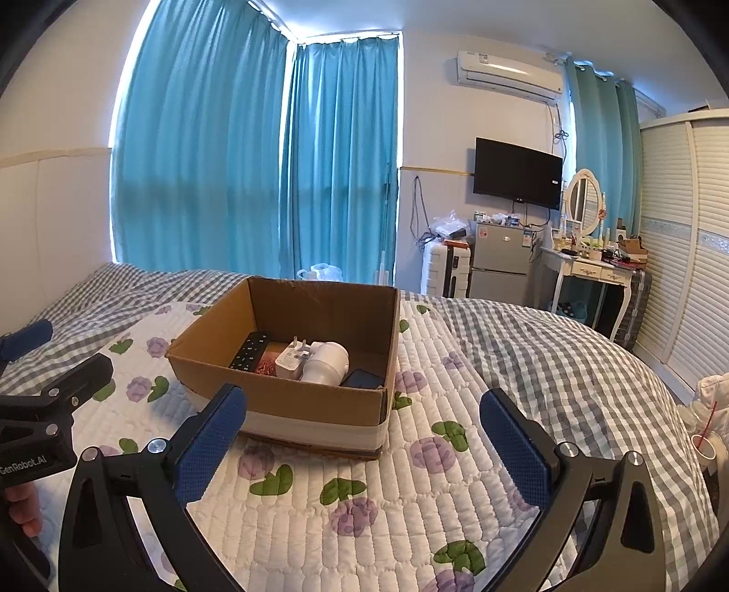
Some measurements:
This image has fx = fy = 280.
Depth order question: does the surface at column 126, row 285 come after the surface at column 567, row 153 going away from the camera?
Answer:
no
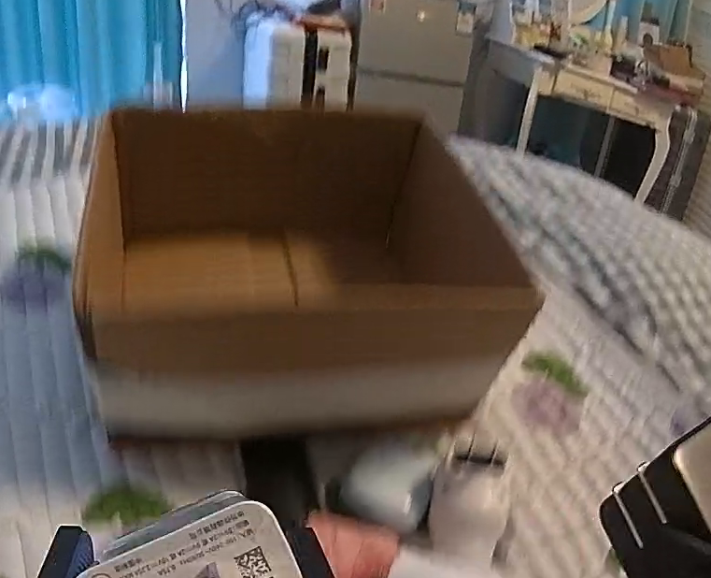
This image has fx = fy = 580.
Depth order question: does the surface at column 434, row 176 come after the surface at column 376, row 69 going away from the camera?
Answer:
no
